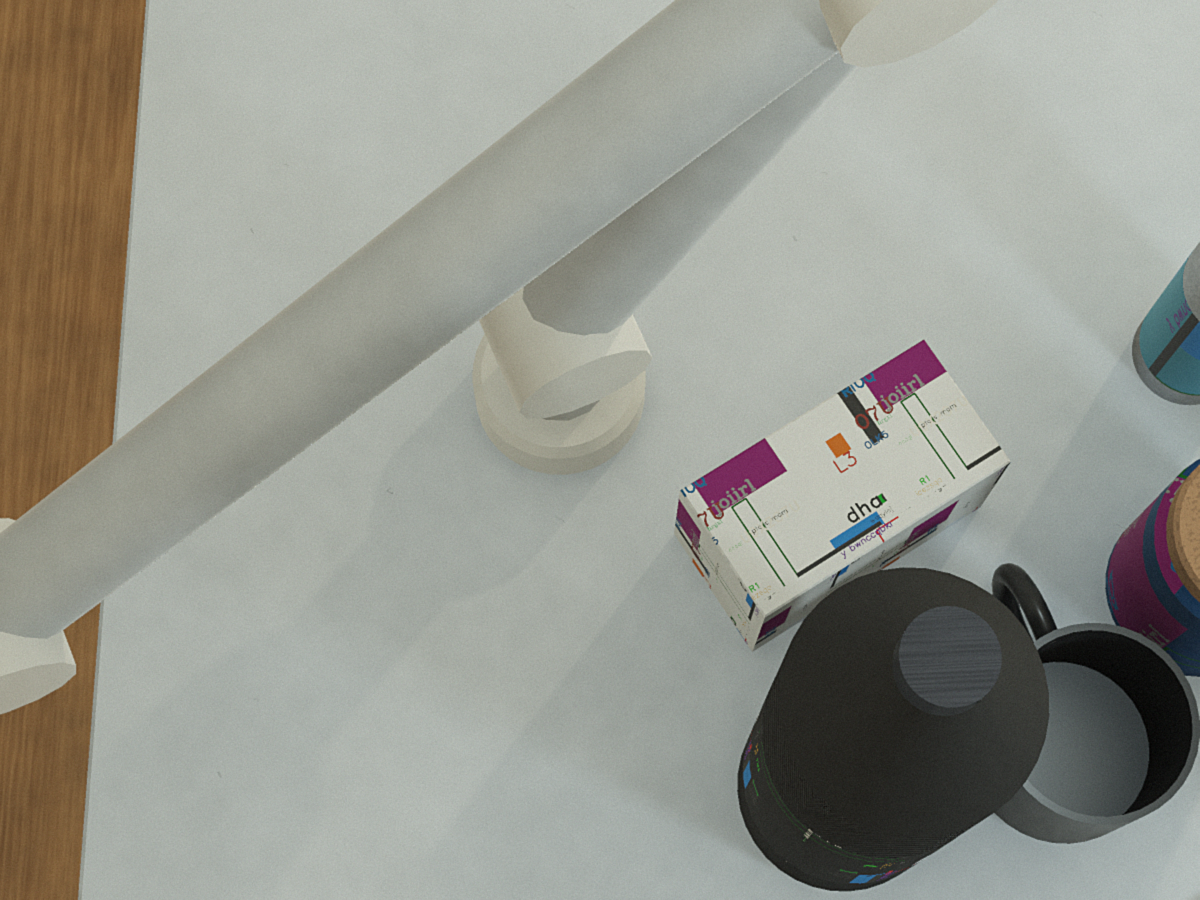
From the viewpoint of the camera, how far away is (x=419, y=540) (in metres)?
0.985

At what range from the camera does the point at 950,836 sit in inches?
29.39

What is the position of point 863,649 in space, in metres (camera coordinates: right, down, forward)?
(0.081, 0.062, 0.696)

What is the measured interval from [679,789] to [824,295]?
0.761 ft

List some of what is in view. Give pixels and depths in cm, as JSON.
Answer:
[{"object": "box", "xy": [838, 493], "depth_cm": 91.0}, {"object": "bottle", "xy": [891, 728], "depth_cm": 68.6}]

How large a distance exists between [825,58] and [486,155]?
0.118 m

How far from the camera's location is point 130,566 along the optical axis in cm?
83.2

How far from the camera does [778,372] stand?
1.005 metres

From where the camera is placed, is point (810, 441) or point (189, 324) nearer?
point (810, 441)

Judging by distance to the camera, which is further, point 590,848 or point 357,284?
point 590,848

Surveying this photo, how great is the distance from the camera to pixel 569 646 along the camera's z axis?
972 mm

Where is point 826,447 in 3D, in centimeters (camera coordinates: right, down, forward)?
(9.2, -0.1, 91.5)

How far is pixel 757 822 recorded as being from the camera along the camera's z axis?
904 mm

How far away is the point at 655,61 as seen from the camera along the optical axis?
699 millimetres

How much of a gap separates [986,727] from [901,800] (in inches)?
1.55

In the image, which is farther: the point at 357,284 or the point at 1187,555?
the point at 1187,555

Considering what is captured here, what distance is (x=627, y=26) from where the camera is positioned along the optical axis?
1.050m

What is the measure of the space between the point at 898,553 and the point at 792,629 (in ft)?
0.186
